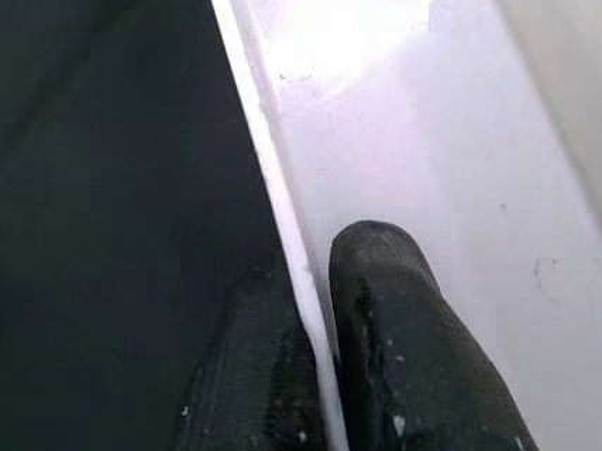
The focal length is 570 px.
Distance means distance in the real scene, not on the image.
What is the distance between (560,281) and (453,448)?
0.261 ft

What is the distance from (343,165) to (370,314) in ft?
0.22

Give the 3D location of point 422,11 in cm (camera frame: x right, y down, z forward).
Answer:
(3.1, -5.4, 14.3)

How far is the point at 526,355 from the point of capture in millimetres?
123

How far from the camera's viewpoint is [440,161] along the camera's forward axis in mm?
133

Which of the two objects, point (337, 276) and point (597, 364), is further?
point (597, 364)

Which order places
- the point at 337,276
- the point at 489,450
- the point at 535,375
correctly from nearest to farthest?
the point at 489,450 < the point at 337,276 < the point at 535,375

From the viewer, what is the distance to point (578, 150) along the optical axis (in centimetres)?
13.0

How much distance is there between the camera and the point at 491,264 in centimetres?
12.7

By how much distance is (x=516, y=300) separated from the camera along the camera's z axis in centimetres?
12.5

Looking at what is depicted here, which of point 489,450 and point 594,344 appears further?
point 594,344

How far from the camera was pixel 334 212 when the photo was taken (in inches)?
5.05

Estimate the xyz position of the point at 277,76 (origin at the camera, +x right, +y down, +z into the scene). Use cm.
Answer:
(-0.6, -3.6, 13.6)

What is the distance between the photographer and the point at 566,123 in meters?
0.13

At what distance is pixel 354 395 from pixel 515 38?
105 mm

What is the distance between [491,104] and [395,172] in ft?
0.09

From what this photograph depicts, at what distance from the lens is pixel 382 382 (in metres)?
0.06

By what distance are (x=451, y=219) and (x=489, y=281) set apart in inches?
0.61

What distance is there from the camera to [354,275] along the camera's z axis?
7.6 centimetres

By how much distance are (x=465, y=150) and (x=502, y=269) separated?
0.093 feet

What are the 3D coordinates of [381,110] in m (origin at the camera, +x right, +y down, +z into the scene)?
(0.019, -0.028, 0.137)

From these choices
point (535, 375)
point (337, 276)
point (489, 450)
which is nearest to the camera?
point (489, 450)

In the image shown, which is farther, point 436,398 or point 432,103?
point 432,103
